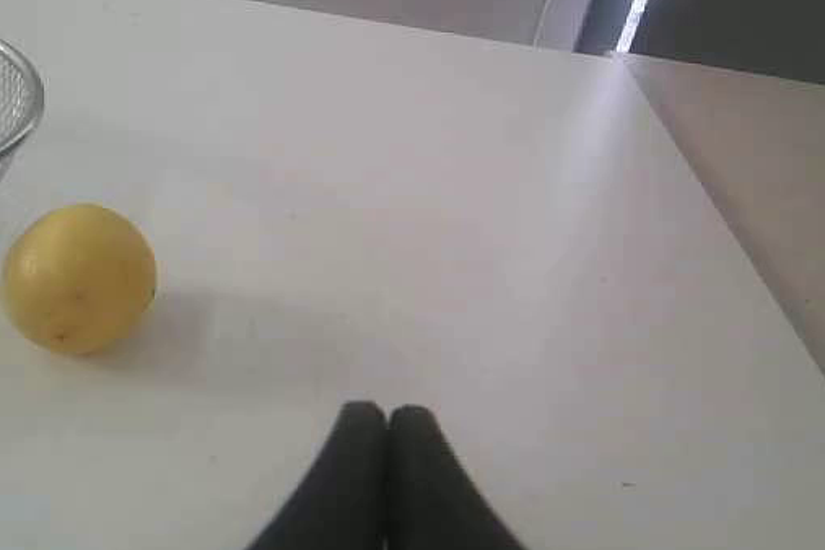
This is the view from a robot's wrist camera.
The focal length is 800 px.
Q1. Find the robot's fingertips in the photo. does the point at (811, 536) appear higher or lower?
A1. lower

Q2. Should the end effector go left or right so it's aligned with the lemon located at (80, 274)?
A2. left

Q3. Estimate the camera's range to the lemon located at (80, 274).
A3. about 312 millimetres

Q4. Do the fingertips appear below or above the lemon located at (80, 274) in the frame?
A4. below

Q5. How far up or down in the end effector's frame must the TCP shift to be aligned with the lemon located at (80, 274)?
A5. down: 45 millimetres

